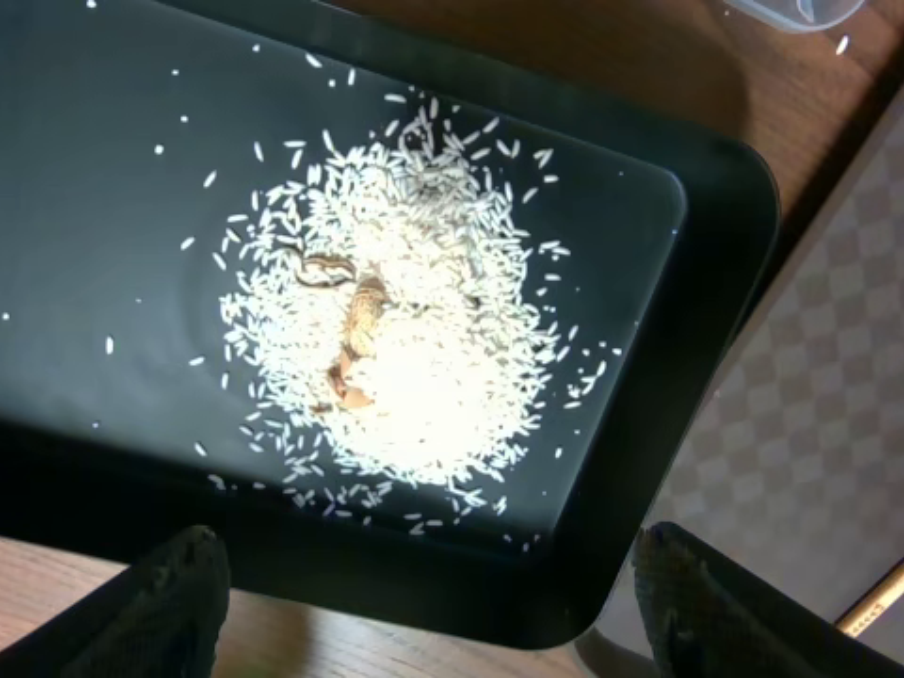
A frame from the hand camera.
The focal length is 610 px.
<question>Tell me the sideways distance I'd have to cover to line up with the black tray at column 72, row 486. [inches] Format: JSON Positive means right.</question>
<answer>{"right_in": -5.3}</answer>
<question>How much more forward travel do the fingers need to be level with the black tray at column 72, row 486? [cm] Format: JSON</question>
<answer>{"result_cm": 11.1}</answer>
